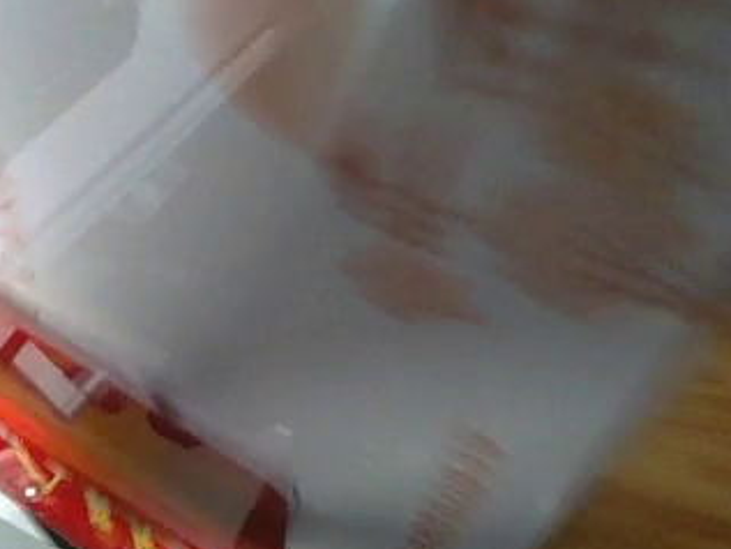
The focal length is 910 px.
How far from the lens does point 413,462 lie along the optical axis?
0.194ft

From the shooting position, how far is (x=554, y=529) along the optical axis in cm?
5.8

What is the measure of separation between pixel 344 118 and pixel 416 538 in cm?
3.6

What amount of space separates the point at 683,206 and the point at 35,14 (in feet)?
0.109

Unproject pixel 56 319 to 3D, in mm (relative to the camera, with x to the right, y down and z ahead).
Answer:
(-25, 4, 70)

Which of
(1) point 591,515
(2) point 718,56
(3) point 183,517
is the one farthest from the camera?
(3) point 183,517

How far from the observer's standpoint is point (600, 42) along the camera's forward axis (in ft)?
0.109

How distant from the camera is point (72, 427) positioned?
0.086m

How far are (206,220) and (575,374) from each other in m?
0.021

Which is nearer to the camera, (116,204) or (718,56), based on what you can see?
(718,56)

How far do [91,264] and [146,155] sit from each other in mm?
15

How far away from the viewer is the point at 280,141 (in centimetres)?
4.4

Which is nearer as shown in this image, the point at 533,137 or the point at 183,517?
the point at 533,137

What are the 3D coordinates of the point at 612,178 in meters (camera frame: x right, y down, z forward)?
(0.009, -0.004, 0.037)

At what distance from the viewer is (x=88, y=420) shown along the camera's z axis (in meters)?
0.082

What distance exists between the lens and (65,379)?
7.8cm

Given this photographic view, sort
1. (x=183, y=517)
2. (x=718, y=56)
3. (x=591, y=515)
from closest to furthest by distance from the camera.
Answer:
(x=718, y=56) → (x=591, y=515) → (x=183, y=517)

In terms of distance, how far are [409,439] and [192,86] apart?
26 millimetres

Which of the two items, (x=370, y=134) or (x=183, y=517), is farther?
(x=183, y=517)

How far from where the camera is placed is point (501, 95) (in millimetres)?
37

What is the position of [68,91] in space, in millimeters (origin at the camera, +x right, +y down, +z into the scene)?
(-17, -10, 50)

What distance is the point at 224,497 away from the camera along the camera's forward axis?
3.09 inches
